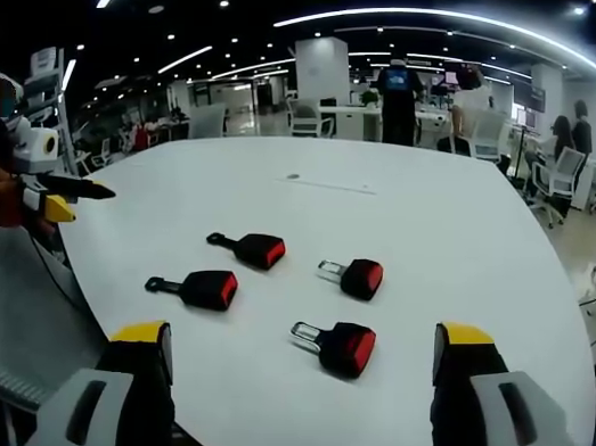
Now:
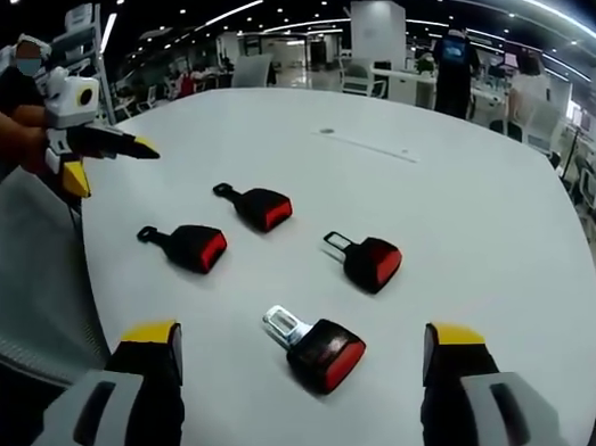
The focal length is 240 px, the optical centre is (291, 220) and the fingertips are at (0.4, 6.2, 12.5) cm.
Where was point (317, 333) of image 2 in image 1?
[338, 333]
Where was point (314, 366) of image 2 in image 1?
[344, 354]
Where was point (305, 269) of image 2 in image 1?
[309, 292]
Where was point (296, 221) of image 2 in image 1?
[289, 258]
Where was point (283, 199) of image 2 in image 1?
[276, 240]
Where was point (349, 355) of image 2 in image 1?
[366, 343]
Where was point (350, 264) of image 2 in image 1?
[345, 282]
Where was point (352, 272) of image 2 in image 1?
[348, 288]
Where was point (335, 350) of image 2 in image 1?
[356, 341]
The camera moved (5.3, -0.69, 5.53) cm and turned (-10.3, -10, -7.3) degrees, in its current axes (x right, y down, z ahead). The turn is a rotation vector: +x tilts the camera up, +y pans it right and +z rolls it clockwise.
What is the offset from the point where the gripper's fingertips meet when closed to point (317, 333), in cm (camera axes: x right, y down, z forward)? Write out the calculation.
Same point in image 1: (338, 333)
Lens distortion: small
With the camera's turn undone = (338, 333) rotated by (10.3, 10, 7.3) degrees = (367, 295)
Disparity in x = 367 - 317 = 50 px
Pixels from centre = 367 - 291 = 76 px
Depth = (focal length · move right - pixels from centre · move ahead) / disparity = (240 · 5.3 - 76 · 5.53) / 50 = (1272 - 420.28) / 50 = 851.72 / 50 = 17.0 cm
Right of the camera ≈ 2.0 cm
Down from the camera ≈ 8.7 cm
Offset = (right, down, depth) - fingertips = (2.0, 8.7, 17.0) - (0.4, 6.2, 12.5) = (1.6, 2.5, 4.5) cm
Is that point where the fingertips would close? no
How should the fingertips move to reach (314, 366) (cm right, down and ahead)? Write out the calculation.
Same point in image 1: (344, 354)
Lens distortion: large, but it has little effect on this depth
With the camera's turn undone = (344, 354) rotated by (10.3, 10, 7.3) degrees = (369, 315)
Disparity in x = 369 - 314 = 55 px
Pixels from centre = 369 - 291 = 78 px
Depth = (focal length · move right - pixels from centre · move ahead) / disparity = (240 · 5.3 - 78 · 5.53) / 55 = (1272 - 431.34) / 55 = 840.66 / 55 = 15.3 cm
Right of the camera ≈ 1.7 cm
Down from the camera ≈ 10.8 cm
Offset = (right, down, depth) - fingertips = (1.7, 10.8, 15.3) - (0.4, 6.2, 12.5) = (1.3, 4.6, 2.8) cm
Is that point where the fingertips would close? no
